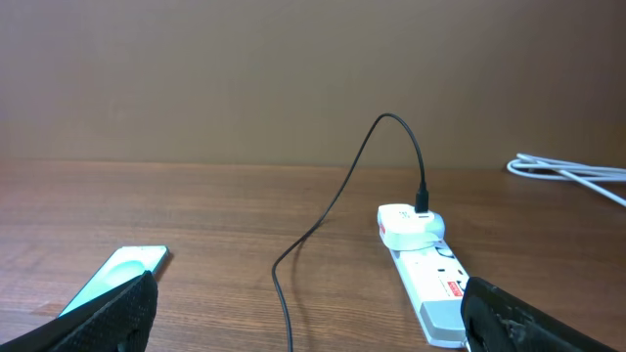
The phone: how far in front of the fingers, along the direction the hand points? Reply in plain English.
That'd be 0.228 metres.

Sideways adjustment for the phone? Reply in plain English.
Best guess: 0.216 metres left.

